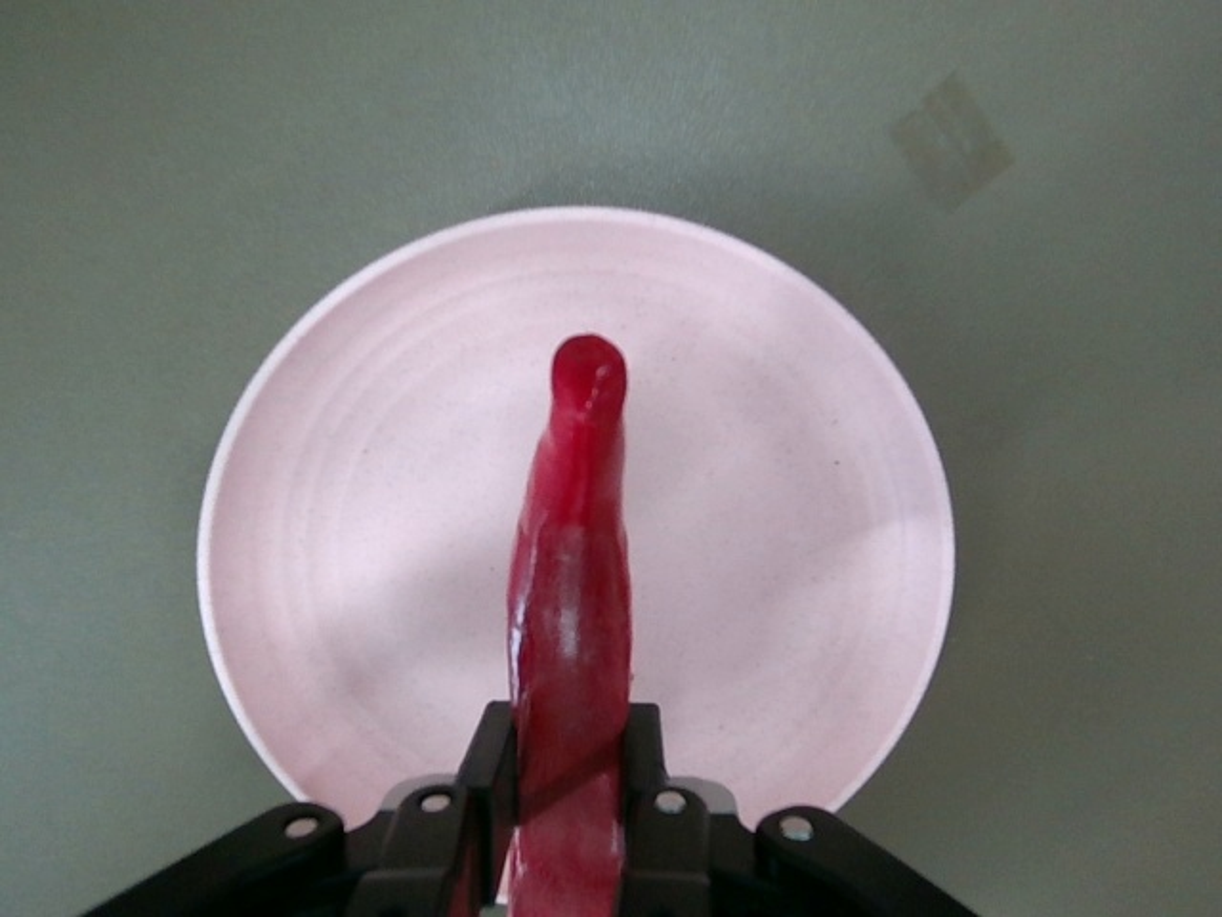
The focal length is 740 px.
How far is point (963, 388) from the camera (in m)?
0.214
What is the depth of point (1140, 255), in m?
0.208
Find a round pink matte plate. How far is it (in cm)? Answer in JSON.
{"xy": [787, 505], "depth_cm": 21.4}
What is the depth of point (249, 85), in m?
0.185
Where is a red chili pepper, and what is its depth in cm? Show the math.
Location: (569, 610)
Opposite edges: (510, 626), (629, 626)
Apparent size = 629 - 510 = 119 px
Actual size ≈ 2.4 cm
Distance = focal length * actual size / apparent size = 740 * 2.4 / 119 = 14.9 cm
